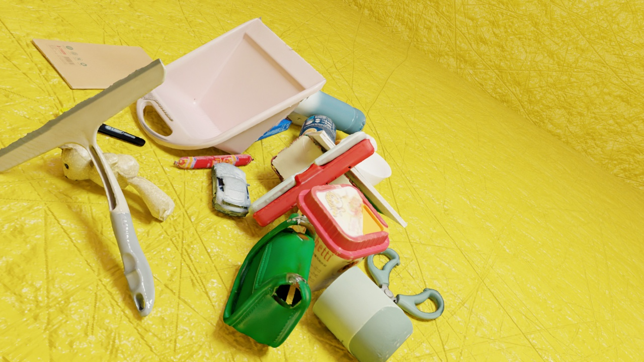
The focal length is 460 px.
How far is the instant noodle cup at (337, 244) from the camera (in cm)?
63.2
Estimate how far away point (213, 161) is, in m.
0.744
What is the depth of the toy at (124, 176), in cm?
58.9
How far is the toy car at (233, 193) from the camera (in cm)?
70.4
